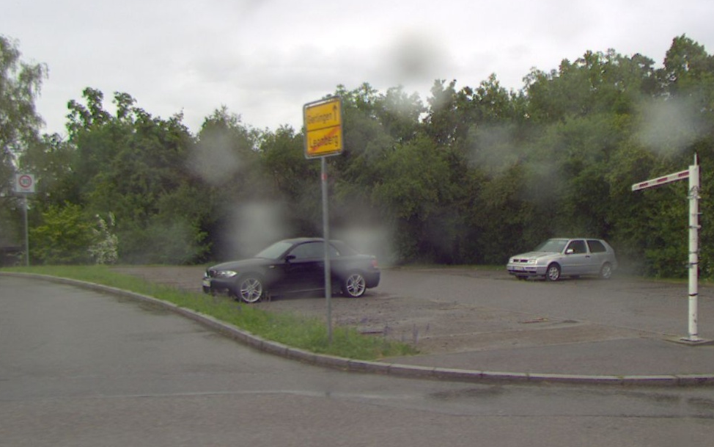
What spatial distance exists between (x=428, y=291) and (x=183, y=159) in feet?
82.6

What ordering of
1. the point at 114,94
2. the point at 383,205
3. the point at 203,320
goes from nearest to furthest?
1. the point at 203,320
2. the point at 383,205
3. the point at 114,94

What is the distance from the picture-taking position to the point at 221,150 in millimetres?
38351

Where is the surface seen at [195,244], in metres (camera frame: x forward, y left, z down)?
(33.75, 7.53, 0.98)

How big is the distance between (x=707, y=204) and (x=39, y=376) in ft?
75.1

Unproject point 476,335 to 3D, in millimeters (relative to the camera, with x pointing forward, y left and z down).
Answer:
(10346, -1736, 1545)

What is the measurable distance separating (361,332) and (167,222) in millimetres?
28413

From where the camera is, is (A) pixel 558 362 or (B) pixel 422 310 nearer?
(A) pixel 558 362

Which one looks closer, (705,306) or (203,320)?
(203,320)

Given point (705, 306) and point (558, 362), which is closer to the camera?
point (558, 362)

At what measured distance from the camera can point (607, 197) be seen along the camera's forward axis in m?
27.2

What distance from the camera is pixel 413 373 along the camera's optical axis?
7.75m

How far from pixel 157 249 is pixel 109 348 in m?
27.6

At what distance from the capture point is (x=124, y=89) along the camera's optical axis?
65287 millimetres

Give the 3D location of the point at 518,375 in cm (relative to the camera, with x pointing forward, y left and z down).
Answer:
(759, -172, 155)

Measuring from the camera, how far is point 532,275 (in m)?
23.1

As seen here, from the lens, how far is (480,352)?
27.3 feet

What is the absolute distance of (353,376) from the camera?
8.01 m

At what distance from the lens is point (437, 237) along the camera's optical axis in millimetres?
39103

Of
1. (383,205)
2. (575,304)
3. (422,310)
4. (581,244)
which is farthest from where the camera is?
(383,205)

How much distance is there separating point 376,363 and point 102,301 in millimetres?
7405

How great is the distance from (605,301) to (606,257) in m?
10.7

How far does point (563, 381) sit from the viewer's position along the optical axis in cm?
755
